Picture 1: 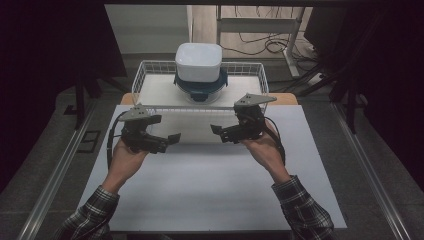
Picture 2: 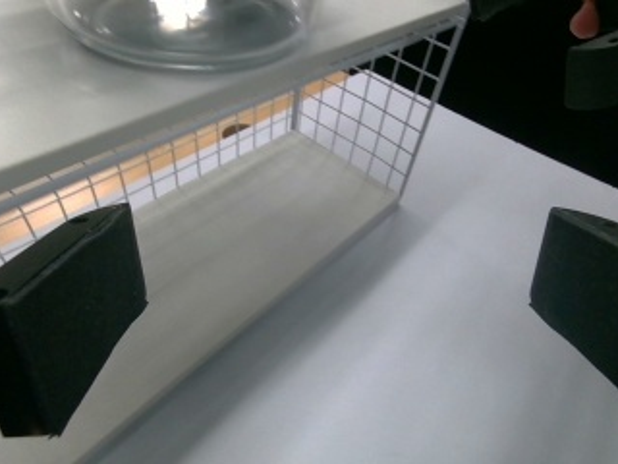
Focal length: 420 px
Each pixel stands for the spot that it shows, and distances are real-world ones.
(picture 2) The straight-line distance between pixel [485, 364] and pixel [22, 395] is 33.1 cm.
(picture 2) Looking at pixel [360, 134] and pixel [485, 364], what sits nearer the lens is pixel [485, 364].
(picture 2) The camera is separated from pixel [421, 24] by 26.6 cm.
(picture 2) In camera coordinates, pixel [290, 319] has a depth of 33.2 cm.
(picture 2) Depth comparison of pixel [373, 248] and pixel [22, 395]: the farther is pixel [373, 248].
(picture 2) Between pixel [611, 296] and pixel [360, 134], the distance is 46.7 cm.
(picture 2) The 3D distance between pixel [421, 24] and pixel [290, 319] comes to 22.9 cm.
